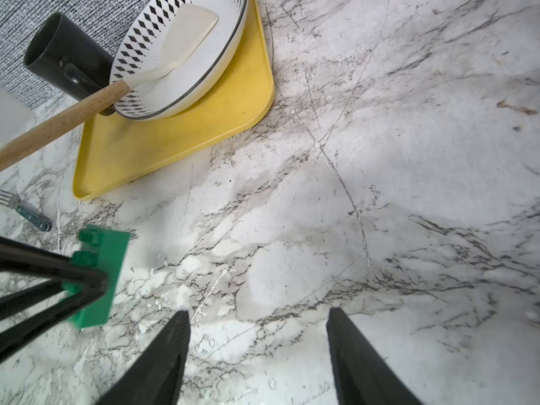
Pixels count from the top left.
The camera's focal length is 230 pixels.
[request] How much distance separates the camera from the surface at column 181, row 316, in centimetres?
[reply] That's 9 cm.
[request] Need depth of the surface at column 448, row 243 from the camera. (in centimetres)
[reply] Close to 14 cm.
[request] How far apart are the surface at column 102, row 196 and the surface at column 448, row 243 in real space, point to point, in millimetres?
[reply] It comes to 370 mm.
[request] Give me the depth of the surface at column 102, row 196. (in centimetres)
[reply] Roughly 30 cm from the viewpoint.
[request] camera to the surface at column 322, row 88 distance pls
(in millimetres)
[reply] That's 205 mm.
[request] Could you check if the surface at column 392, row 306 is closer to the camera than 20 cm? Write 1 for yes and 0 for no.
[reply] 1
